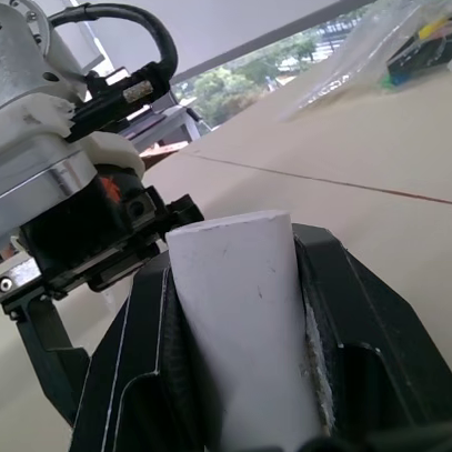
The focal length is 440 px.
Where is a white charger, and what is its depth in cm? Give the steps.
Location: (242, 320)
Edges: (196, 344), (304, 328)
Size in the image = sqrt((304 - 196)**2 + (344 - 328)**2) = 109 px
True size ~ 1.9 cm
Distance = focal length * true size / size in the image = 440 * 1.9 / 109 = 7.7 cm
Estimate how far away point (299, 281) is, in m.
0.078
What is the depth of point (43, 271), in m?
0.158
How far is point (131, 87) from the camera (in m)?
0.117
